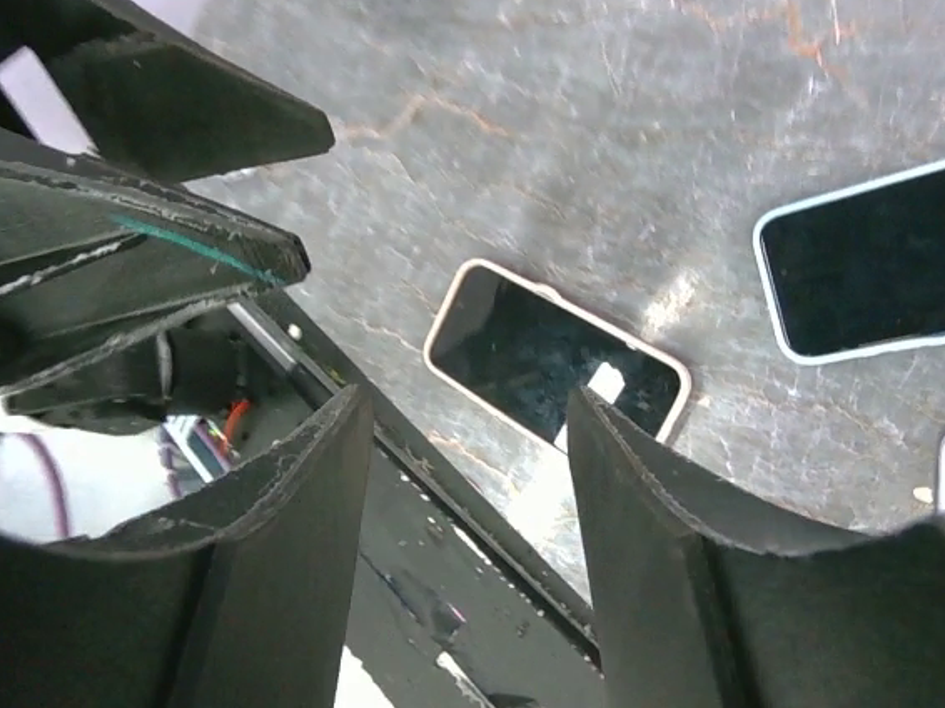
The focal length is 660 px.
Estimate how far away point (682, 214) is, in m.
0.345
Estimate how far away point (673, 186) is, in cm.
34.9
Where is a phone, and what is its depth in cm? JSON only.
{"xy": [899, 262], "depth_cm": 28.3}
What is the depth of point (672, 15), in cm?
35.9
